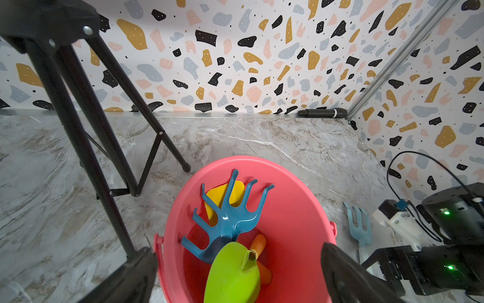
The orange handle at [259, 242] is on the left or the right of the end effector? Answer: right
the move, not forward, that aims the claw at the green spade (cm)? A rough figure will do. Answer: left by 1, then down by 13
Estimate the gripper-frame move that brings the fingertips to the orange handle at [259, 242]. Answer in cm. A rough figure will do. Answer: right by 4, then down by 20, then forward by 16
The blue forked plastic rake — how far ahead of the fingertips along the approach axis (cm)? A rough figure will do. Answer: 14
